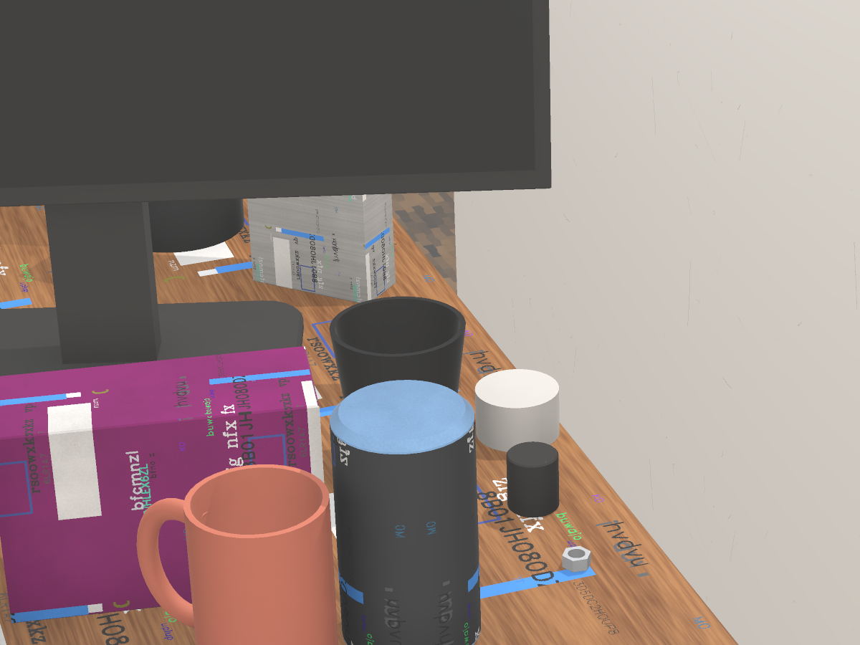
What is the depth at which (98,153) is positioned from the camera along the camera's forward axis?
1315mm

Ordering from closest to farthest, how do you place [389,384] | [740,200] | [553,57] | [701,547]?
[389,384], [740,200], [701,547], [553,57]

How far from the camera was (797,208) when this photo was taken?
1431 mm

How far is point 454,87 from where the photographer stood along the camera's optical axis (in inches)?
51.14

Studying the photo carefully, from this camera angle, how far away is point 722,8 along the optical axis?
1487 millimetres

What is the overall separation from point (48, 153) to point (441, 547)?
1.230 ft

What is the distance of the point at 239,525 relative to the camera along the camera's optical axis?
1.100 m

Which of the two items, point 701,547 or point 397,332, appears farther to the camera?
point 701,547

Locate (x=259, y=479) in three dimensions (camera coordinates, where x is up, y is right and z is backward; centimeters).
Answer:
(-7.2, -7.8, -109.2)

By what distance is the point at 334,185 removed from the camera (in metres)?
1.325

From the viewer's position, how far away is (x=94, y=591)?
1154mm

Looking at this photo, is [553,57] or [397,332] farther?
[553,57]

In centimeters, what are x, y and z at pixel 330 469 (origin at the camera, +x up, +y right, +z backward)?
(-7.9, -5.3, -128.2)

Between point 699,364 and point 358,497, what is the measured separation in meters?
0.597

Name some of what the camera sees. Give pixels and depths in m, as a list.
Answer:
- mug (249, 569): 1.041 m
- cylinder (532, 479): 1.218 m

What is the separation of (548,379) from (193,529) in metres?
0.315

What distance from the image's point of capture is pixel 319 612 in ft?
3.498

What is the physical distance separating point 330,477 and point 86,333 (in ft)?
0.633
